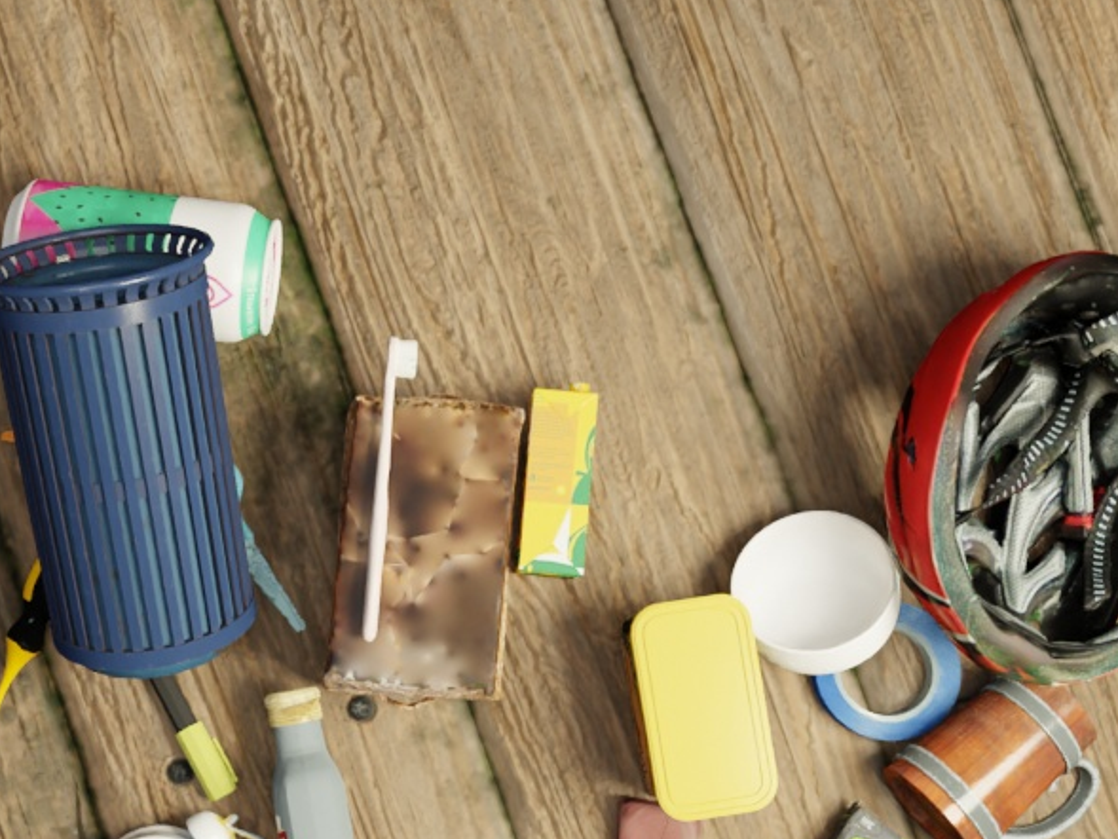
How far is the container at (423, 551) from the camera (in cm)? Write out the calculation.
Endpoints: (437, 396), (409, 703)
Physical size ≈ 19.3 cm
Size in the image = √((437 - 409)² + (703 - 396)²) = 308 px
Focal length ≈ 1740 px
Depth = focal length × physical size / size in the image = 1740 × 19.3 / 308 = 109.0 cm
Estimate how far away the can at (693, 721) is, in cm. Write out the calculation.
Endpoints: (685, 598), (720, 818)
Physical size ≈ 14.0 cm
Size in the image = √((720 - 685)² + (818 - 598)²) = 223 px
Depth = focal length × physical size / size in the image = 1740 × 14.0 / 223 = 109.2 cm
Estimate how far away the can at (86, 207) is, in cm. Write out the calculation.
Endpoints: (1, 242), (280, 279)
Physical size ≈ 17.9 cm
Size in the image = √((280 - 1)² + (279 - 242)²) = 281 px
Depth = focal length × physical size / size in the image = 1740 × 17.9 / 281 = 110.8 cm
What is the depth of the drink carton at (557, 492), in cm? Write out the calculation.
Endpoints: (571, 386), (555, 577)
Physical size ≈ 12.3 cm
Size in the image = √((571 - 555)² + (577 - 386)²) = 192 px
Depth = focal length × physical size / size in the image = 1740 × 12.3 / 192 = 111.5 cm
